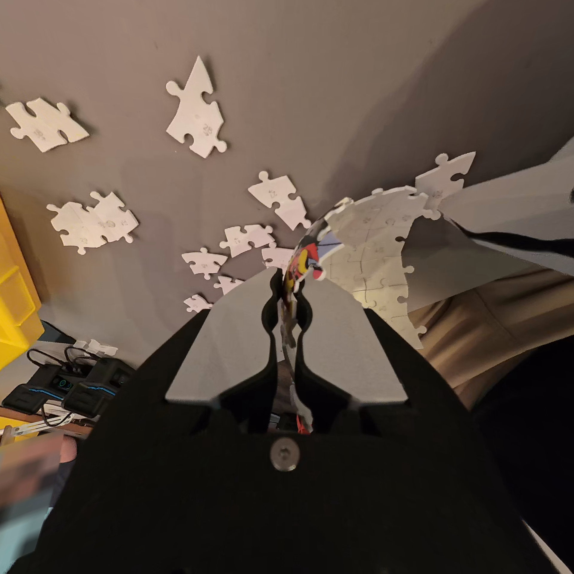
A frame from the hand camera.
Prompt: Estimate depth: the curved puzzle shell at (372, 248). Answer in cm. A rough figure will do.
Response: 17 cm.

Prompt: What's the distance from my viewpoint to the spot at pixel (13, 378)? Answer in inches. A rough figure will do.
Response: 26 in.

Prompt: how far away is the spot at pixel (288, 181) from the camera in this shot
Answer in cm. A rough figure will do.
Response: 15 cm.

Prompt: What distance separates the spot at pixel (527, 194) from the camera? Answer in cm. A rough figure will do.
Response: 8 cm.

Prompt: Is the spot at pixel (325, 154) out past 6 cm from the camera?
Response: Yes.

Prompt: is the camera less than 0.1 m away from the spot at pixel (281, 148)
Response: No.

